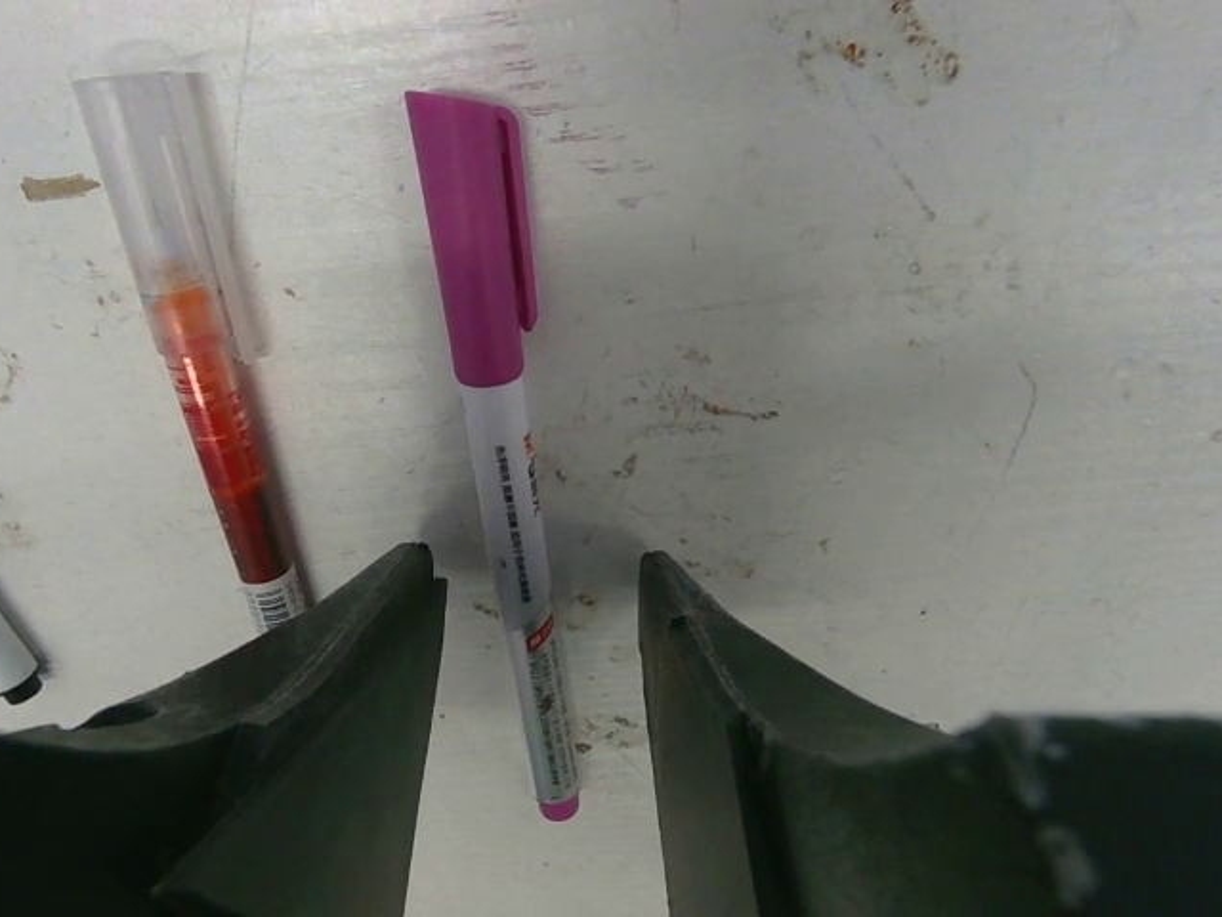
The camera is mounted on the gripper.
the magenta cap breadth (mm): 15
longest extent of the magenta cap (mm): 40
